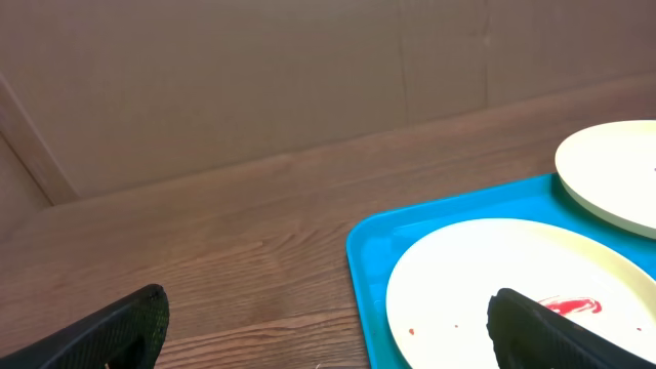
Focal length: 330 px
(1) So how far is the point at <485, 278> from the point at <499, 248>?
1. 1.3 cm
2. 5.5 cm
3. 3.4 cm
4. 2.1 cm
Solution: 3.
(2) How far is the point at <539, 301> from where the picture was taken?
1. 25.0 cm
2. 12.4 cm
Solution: 1.
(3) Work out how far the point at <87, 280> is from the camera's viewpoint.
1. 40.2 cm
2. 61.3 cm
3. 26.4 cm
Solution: 1.
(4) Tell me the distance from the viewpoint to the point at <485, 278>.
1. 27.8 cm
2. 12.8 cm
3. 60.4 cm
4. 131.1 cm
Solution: 1.
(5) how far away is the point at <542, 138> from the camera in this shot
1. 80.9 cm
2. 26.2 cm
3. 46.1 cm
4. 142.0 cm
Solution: 3.
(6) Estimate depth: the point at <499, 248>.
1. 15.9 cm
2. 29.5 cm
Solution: 2.
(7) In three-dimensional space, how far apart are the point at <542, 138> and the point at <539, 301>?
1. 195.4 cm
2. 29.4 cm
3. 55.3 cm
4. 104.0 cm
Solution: 2.
